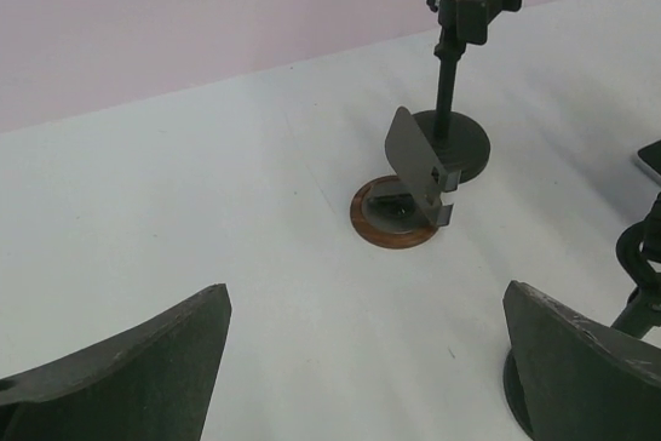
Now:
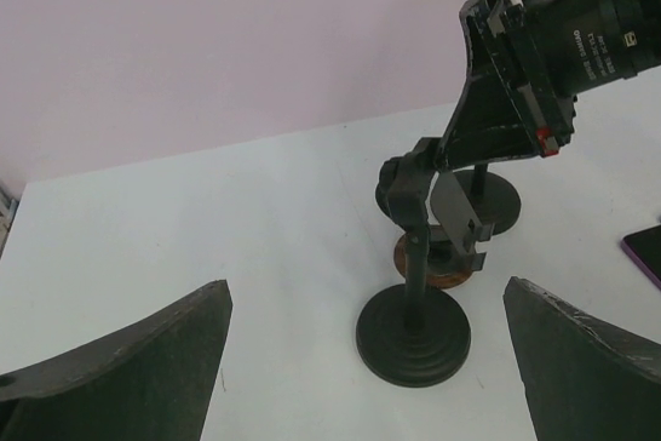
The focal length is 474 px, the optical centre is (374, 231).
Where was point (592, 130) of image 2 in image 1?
[563, 60]
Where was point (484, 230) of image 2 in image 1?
[450, 179]
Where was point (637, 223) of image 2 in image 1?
[611, 163]
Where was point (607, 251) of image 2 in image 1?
[583, 195]
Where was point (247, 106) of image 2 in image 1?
[174, 49]
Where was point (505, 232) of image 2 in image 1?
[473, 178]
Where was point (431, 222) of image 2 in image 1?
[387, 172]
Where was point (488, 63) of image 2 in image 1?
moved
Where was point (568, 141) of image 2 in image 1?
moved
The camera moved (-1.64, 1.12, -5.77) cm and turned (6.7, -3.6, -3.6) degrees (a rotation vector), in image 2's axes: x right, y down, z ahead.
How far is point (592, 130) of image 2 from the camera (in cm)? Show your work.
Same point in image 1: (563, 60)
Lens distortion: small
Without the rotation = (563, 60) rotated by (-6.7, 3.6, 3.6) degrees = (600, 129)
Parallax in x = 600 - 592 = 8 px, too small to triangulate
Depth ≈ 71.5 cm
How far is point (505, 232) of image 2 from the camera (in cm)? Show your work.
Same point in image 1: (473, 178)
Lens distortion: small
Without the rotation = (473, 178) rotated by (-6.7, 3.6, 3.6) degrees = (505, 241)
Parallax in y = 241 - 232 = 9 px, too small to triangulate
Depth ≈ 56.6 cm
